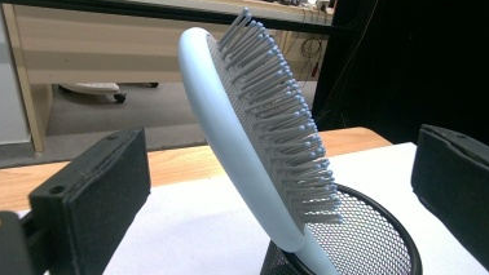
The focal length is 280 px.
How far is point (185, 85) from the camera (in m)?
0.098
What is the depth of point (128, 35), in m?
1.171
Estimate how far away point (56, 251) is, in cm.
5.7
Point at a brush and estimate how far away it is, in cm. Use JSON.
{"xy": [250, 107], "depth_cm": 10.3}
